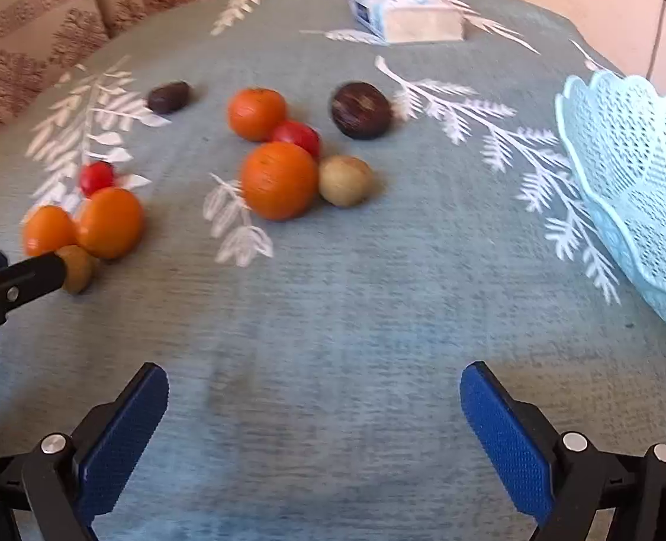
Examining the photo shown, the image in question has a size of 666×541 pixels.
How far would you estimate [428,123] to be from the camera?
0.225m

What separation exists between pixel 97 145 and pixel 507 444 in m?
0.339

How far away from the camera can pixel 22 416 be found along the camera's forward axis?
0.117 metres

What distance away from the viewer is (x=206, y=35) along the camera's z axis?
1.261 feet

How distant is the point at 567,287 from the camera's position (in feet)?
0.478

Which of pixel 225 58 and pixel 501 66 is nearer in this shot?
pixel 501 66

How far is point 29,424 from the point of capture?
0.116 meters

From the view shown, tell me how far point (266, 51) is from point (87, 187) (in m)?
0.231

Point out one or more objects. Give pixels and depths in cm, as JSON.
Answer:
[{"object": "tissue box", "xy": [404, 11], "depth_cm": 28.6}, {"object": "orange", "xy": [279, 180], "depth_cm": 16.3}]

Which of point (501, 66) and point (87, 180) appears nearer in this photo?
point (87, 180)

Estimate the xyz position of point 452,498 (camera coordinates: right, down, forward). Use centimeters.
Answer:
(4.1, 7.5, 10.0)

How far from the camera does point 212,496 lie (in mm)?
103

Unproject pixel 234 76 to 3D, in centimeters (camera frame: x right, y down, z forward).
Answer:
(-8.9, -17.9, 29.4)

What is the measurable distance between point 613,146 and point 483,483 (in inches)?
8.61

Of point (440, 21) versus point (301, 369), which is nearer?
point (301, 369)

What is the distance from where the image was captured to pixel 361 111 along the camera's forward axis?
8.12 inches

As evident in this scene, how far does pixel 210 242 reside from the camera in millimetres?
177
